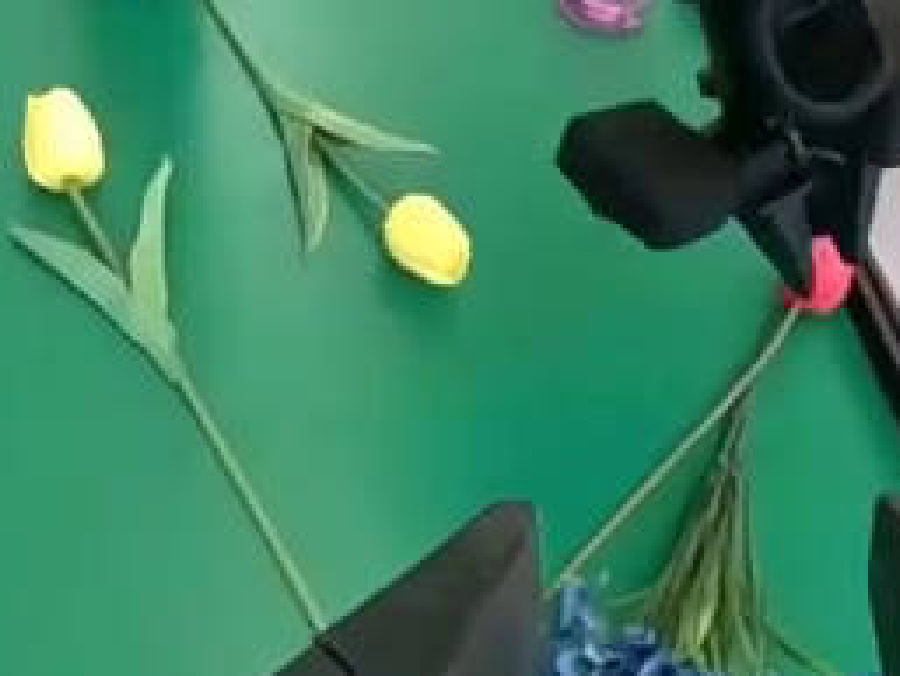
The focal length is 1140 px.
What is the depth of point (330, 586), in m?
0.478
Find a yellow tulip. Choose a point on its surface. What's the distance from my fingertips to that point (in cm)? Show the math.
Where the fingertips would meet: pixel (692, 562), depth ≈ 10.9 cm
Yellow tulip: pixel (428, 243), depth ≈ 55.5 cm
Ahead = object depth − fingertip depth = 55.5 − 10.9 = 44.6 cm
Right of the fingertips ≈ -8.5 cm
Down from the fingertips ≈ -7.9 cm
Distance = √(ahead² + right² + down²) = √(44.6² + (-8.5)² + (-7.9)²) = 46.1 cm
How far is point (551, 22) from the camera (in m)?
0.728
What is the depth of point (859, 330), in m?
0.647
